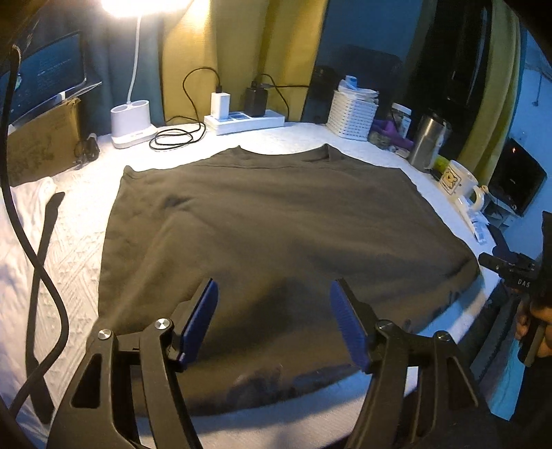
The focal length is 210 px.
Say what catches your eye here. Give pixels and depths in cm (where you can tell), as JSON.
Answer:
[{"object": "dark olive garment", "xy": [269, 221], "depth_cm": 21.4}, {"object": "white textured cloth", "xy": [79, 221]}]

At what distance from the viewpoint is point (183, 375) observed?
0.115 m

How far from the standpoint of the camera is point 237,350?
13.5 cm

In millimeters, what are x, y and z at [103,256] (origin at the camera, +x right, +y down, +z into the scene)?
(-177, 28, 165)

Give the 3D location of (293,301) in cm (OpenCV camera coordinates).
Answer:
(1.5, 5.9, 16.5)

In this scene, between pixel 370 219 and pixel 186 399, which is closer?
pixel 186 399

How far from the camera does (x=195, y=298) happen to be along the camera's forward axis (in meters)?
0.091

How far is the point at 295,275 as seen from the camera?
177 millimetres

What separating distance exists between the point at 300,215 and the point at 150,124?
0.403 metres

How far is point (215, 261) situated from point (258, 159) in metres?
0.204

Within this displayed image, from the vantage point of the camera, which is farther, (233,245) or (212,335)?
(233,245)

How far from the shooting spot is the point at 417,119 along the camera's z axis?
1.625 feet

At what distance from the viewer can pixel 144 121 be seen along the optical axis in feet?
1.148

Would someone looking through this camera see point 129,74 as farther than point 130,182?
Yes

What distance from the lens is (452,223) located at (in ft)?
1.053

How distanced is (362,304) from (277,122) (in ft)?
1.580

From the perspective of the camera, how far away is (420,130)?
16.04 inches

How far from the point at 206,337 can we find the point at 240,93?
49.0cm
